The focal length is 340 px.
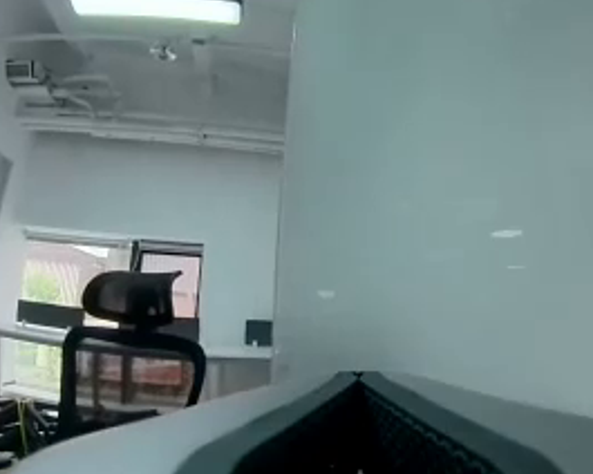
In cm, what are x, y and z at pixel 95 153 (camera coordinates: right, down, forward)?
(-234.2, -92.5, 365.1)

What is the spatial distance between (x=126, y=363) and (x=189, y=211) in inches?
114.83

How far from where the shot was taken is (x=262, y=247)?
3.638m

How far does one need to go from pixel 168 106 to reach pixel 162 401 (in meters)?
3.664

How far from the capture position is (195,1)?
6.169 feet

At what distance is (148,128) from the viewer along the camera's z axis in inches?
135.29

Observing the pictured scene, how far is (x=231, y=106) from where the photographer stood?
3.820 meters

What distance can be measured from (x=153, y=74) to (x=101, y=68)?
1.993 ft

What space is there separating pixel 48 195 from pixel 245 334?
272.4 centimetres

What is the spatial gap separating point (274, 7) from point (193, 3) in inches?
42.79

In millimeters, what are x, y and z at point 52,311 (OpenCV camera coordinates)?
(-2575, 799, 3261)

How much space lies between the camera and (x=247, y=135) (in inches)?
138.22

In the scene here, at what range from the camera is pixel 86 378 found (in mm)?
912

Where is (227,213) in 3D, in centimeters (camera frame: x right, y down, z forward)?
(-75.5, -25.1, 368.2)

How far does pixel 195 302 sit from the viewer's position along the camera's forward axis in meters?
3.578

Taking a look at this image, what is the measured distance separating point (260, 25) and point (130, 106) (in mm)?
1782

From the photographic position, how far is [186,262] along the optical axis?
11.958 ft

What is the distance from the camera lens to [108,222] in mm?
3580
